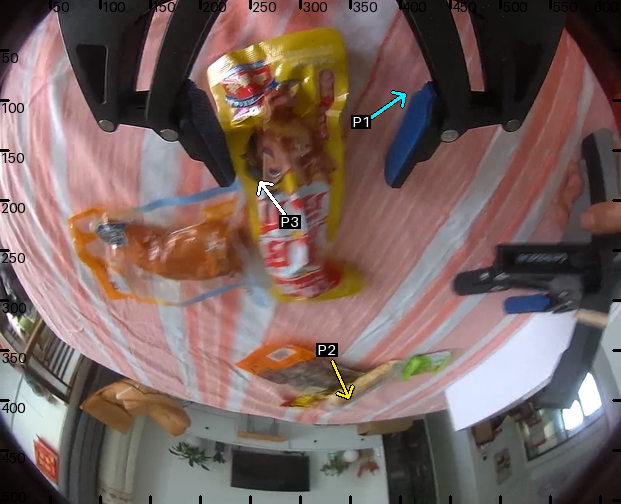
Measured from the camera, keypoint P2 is 223 millimeters away.
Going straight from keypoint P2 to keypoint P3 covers 237 millimeters.
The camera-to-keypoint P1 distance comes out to 92 millimeters.
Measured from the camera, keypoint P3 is 100 millimeters away.
